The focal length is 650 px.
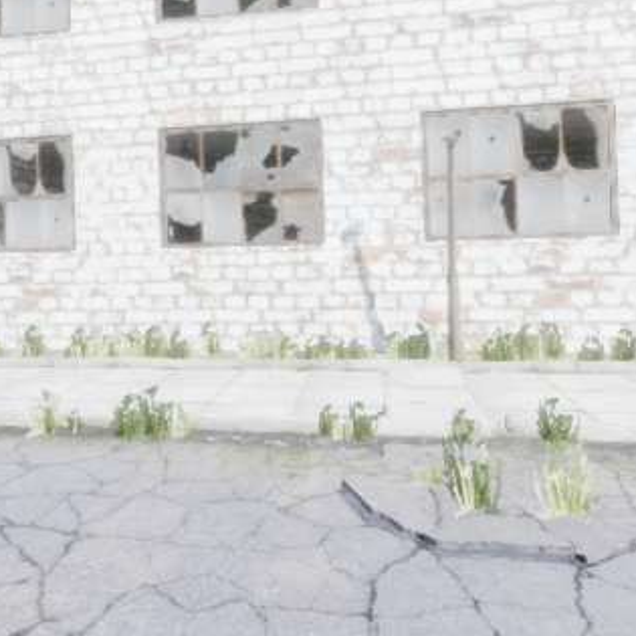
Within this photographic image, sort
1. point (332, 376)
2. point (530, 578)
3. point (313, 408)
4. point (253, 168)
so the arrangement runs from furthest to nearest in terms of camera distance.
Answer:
point (253, 168) > point (332, 376) > point (313, 408) > point (530, 578)

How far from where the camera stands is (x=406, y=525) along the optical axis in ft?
14.0

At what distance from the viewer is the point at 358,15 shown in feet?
33.8

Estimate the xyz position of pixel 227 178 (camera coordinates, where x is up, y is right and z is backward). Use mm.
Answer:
(4518, -2958, -20093)

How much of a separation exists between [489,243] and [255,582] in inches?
315

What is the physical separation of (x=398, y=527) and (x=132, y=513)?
178 cm

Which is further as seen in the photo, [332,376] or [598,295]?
[598,295]

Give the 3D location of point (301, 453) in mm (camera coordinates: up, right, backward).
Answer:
(-1134, -174, -5825)

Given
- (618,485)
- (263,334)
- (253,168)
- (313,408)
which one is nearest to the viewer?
(618,485)

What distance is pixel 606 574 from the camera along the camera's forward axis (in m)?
3.87

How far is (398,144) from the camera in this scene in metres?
10.5

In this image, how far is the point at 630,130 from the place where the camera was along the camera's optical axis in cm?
1021

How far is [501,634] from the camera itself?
10.8 feet

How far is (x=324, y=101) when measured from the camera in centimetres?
1053

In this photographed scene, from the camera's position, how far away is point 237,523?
440cm

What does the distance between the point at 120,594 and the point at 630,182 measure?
962cm

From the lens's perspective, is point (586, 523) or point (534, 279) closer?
point (586, 523)

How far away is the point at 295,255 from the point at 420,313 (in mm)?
2252

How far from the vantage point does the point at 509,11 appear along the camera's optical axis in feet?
33.2

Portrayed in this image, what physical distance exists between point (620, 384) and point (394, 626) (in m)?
6.12

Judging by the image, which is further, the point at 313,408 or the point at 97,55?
the point at 97,55

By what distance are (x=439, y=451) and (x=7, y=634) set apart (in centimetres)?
358

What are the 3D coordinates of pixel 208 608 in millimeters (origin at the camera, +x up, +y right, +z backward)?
(-1434, -570, -3426)
